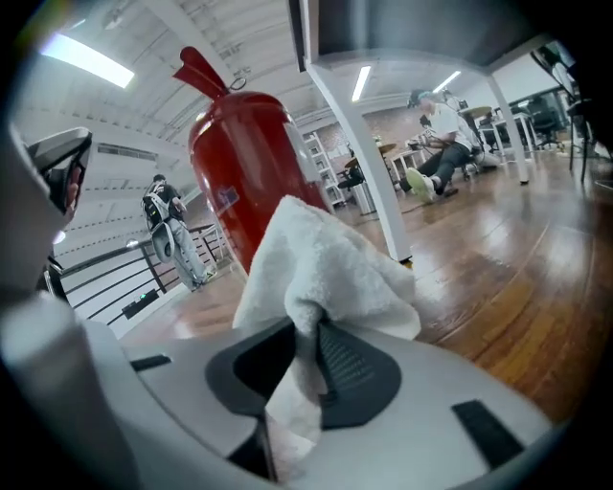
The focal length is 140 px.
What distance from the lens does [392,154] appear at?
357.7 cm

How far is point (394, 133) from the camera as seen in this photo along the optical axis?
3424mm

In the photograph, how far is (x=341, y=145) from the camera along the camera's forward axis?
3.662 metres

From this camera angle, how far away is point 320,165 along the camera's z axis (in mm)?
3759

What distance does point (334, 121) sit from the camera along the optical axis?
11.278 ft

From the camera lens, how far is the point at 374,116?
3.361 m

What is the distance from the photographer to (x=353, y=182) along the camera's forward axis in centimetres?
285.6

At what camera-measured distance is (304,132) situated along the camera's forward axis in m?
3.567
